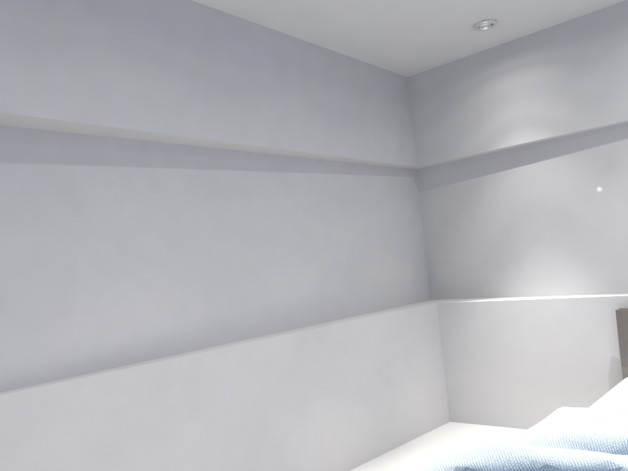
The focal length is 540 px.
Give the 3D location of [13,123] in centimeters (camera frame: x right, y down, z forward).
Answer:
(-127, -47, 229)

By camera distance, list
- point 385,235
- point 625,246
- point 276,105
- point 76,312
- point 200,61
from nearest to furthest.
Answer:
point 76,312 → point 200,61 → point 276,105 → point 625,246 → point 385,235

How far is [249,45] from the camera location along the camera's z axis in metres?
3.18

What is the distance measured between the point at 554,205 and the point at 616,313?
2.79ft

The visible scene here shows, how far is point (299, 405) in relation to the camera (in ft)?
10.3

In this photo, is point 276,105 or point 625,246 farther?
point 625,246

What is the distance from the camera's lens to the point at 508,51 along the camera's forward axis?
3.93 meters

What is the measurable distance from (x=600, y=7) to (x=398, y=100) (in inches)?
58.7

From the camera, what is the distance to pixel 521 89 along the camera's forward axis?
3876mm

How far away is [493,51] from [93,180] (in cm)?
298

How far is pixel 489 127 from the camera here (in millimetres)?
4040

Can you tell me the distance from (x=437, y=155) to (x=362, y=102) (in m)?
0.80

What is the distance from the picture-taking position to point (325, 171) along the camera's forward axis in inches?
148

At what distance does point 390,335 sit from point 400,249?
2.65 ft

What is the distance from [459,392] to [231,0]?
3.11 metres

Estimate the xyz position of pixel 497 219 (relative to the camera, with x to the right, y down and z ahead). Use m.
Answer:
(1.39, -0.12, 4.12)

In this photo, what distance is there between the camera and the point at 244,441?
113 inches

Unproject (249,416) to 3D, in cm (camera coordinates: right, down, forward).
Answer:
(-34, 96, 290)

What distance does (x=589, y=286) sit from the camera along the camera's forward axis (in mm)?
3681

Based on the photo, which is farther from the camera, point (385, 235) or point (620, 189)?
point (385, 235)

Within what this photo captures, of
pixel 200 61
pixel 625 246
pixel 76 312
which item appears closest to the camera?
pixel 76 312

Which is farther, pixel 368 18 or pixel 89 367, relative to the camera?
pixel 368 18

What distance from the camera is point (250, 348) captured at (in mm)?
2950
